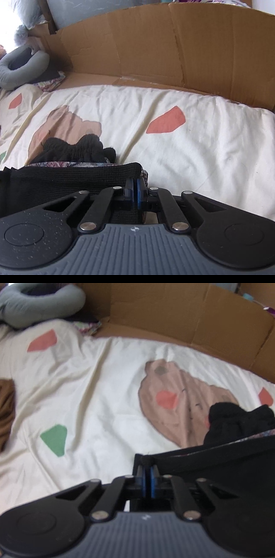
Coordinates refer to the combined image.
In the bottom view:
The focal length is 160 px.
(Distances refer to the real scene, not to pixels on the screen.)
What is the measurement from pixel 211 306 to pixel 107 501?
1.631ft

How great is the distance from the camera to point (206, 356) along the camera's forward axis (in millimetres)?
358

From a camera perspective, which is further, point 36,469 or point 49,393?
point 49,393

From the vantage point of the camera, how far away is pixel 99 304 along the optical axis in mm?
449

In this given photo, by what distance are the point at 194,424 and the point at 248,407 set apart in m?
0.16

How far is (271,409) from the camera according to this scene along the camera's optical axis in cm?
20.4

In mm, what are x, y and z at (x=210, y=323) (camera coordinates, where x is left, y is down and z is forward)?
(-206, -291, 365)

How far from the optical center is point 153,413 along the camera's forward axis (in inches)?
9.06

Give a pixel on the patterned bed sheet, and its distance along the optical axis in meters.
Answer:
(97, 401), 0.234 meters

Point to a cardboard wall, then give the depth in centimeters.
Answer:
(190, 321), 39.4 centimeters

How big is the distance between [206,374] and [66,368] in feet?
0.92

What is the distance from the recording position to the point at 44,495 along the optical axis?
15.2cm

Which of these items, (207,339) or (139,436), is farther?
(207,339)

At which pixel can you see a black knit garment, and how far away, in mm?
[237,423], 190 mm

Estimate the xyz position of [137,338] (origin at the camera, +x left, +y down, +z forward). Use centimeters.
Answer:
(0.4, -23.7, 41.2)

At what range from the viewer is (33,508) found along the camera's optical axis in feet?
0.18

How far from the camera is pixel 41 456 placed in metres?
0.18

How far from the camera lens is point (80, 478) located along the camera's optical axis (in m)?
0.17

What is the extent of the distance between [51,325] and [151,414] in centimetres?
32.7

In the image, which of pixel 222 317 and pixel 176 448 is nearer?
pixel 176 448

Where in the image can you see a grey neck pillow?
(38, 306)
